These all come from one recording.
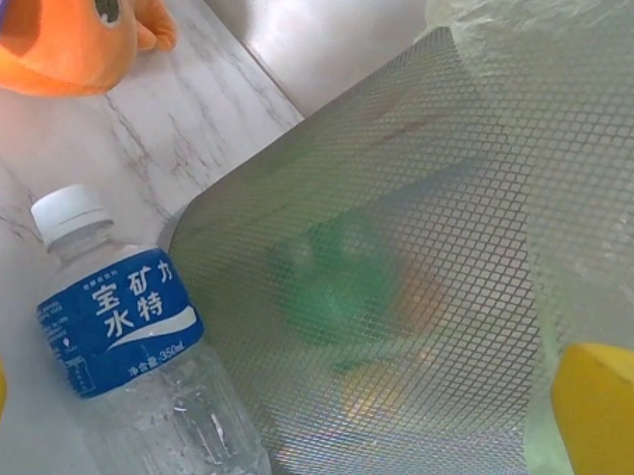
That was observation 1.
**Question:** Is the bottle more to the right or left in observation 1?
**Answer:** Left.

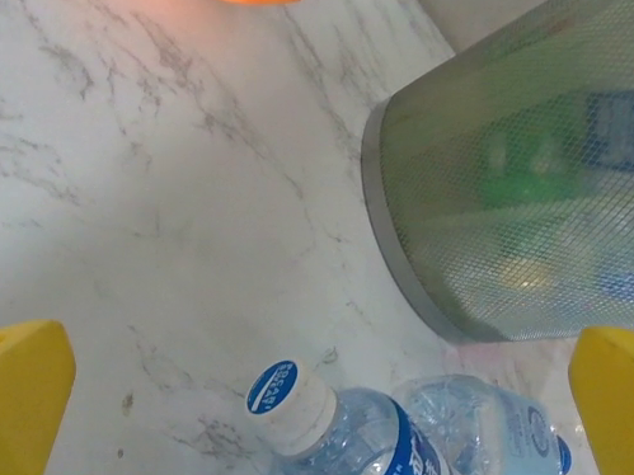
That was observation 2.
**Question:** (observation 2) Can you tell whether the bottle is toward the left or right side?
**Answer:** Right.

